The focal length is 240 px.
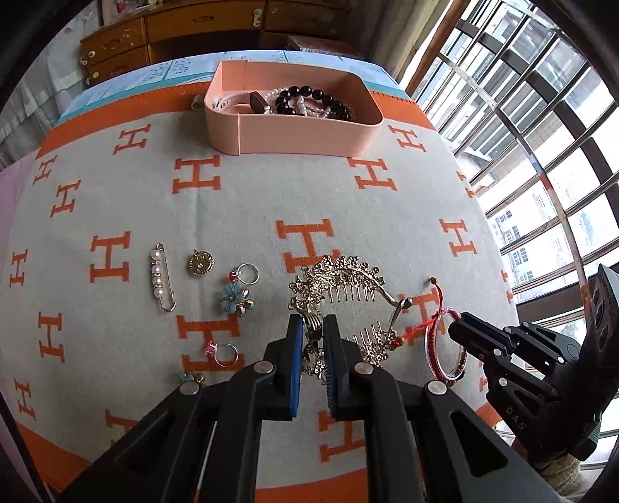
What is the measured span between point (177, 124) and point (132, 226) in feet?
0.444

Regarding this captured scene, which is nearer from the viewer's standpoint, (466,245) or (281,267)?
(281,267)

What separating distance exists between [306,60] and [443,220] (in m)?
0.367

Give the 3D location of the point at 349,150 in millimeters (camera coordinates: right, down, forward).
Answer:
(43, -115, 224)

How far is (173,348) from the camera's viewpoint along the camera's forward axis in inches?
5.58

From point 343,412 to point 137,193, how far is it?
230mm

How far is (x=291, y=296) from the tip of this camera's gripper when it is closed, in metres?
0.045

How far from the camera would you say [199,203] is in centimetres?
18.2

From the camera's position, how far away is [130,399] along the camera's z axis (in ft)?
0.390

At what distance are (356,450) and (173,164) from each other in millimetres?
298

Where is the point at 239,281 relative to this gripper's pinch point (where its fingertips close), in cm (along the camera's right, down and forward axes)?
(-4.9, -2.1, 3.7)

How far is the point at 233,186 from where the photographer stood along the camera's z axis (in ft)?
0.636

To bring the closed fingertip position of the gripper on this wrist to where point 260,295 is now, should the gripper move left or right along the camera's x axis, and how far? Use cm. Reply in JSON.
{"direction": "left", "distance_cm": 3.4}

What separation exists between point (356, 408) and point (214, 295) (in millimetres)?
129

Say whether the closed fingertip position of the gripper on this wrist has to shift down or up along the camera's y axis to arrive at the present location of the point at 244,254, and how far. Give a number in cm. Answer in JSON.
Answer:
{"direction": "up", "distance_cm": 4.1}

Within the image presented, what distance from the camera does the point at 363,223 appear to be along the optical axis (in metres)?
0.207

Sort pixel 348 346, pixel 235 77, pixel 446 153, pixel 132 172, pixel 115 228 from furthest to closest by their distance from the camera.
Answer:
pixel 446 153 → pixel 235 77 → pixel 132 172 → pixel 115 228 → pixel 348 346

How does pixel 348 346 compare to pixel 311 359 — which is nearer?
pixel 348 346

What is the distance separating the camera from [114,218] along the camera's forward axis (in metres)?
0.160

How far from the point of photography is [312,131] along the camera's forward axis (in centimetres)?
19.4

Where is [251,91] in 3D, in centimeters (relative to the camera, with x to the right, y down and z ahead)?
(-7.4, -22.3, 24.6)

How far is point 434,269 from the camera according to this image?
0.208 m

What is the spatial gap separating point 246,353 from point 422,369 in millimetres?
145

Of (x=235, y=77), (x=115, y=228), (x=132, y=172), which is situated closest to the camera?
(x=115, y=228)

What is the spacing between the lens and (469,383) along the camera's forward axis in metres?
0.175

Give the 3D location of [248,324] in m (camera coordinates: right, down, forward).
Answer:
(-0.042, 0.044, 0.159)
